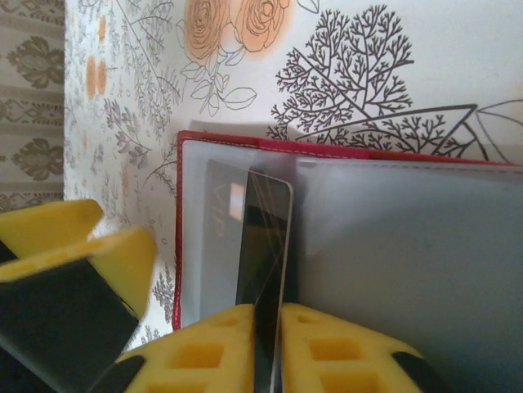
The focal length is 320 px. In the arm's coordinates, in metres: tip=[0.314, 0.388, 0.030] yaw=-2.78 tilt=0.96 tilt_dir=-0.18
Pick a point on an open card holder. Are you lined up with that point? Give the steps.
Open card holder: at (409, 262)
Going straight down, the gripper lands at: (267, 318)
Error right in the picture ~ 0.039 m
Error up in the picture ~ 0.022 m
Picture right, in the arm's axes = (cos(yaw), sin(yaw)) = (cos(-2.78), sin(-2.78)) = (-0.935, -0.354)
Picture up, in the arm's axes = (-sin(yaw), cos(yaw)) = (0.354, -0.935)
Move = error right * picture right + error up * picture up = 0.039 * (-0.935, -0.354) + 0.022 * (0.354, -0.935) = (-0.029, -0.034) m
Goal = tip + move = (0.314, 0.388) + (-0.029, -0.034) = (0.285, 0.354) m
Length of the move = sqrt((-0.029)**2 + (-0.034)**2) = 0.045 m
Lined up (within 0.02 m)? 0.045 >= 0.02, so no
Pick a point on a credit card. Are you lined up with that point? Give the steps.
Credit card: at (265, 237)
Going straight down, the gripper lands at: (267, 318)
Error right in the picture ~ -0.004 m
Error up in the picture ~ 0.023 m
Picture right, in the arm's axes = (cos(yaw), sin(yaw)) = (cos(-2.78), sin(-2.78)) = (-0.935, -0.354)
Picture up, in the arm's axes = (-sin(yaw), cos(yaw)) = (0.354, -0.935)
Move = error right * picture right + error up * picture up = -0.004 * (-0.935, -0.354) + 0.023 * (0.354, -0.935) = (0.012, -0.020) m
Goal = tip + move = (0.314, 0.388) + (0.012, -0.020) = (0.326, 0.368) m
Length of the move = sqrt(0.012**2 + (-0.020)**2) = 0.023 m
Lined up (within 0.02 m)? 0.023 >= 0.02, so no
